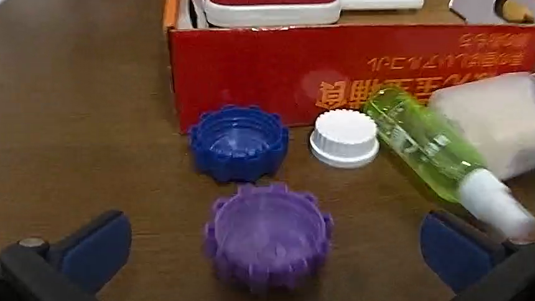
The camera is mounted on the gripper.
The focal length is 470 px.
Check whether the width of the purple cap at pixel (267, 236) is under 3 cm.
Answer: No
If you measured from the camera, would the purple cap at pixel (267, 236) or the red box at pixel (298, 73) be closer?
Answer: The purple cap
I want to know how far the red box at pixel (298, 73) is from the purple cap at pixel (267, 236). Report lengths in cm. A rough figure will do.
Answer: ~14 cm
